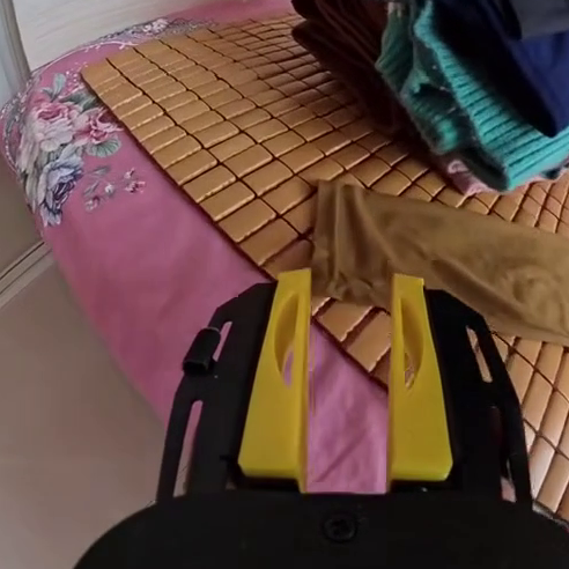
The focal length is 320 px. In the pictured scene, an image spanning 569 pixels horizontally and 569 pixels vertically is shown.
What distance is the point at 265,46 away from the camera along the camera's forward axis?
418 millimetres

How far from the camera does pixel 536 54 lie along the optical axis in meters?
0.15

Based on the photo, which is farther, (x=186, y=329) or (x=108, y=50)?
(x=108, y=50)

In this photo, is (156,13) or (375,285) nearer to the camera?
(375,285)

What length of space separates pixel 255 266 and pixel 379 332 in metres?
0.11

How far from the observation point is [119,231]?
26.3cm

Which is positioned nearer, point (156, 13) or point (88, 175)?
point (88, 175)

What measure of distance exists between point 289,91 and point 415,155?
0.573 feet

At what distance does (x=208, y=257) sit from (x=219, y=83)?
0.821ft

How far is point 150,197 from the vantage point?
0.28m

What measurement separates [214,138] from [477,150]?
0.815 ft

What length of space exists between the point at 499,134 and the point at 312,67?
30.4 cm

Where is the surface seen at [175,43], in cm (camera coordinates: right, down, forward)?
(-19.0, -36.6, 41.7)

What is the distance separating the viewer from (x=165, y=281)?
0.25 metres

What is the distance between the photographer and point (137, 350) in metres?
0.22

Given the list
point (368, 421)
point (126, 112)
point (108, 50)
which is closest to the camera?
point (368, 421)

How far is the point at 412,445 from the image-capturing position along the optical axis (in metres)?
0.06

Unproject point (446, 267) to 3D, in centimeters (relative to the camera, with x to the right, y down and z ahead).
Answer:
(13.7, -1.4, 25.1)

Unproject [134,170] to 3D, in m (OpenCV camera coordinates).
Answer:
(-0.149, -0.107, 0.294)

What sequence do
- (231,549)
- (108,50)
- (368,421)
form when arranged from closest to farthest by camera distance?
1. (231,549)
2. (368,421)
3. (108,50)

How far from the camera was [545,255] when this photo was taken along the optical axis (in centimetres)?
26.6

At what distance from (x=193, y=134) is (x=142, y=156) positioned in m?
0.06

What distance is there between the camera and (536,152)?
19.6 centimetres
